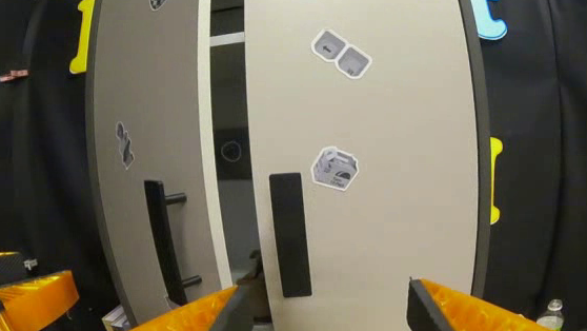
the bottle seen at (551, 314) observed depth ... 51cm
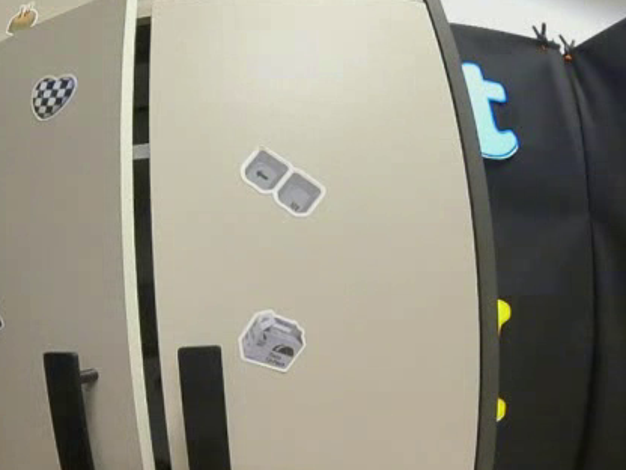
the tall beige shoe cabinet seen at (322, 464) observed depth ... 33cm
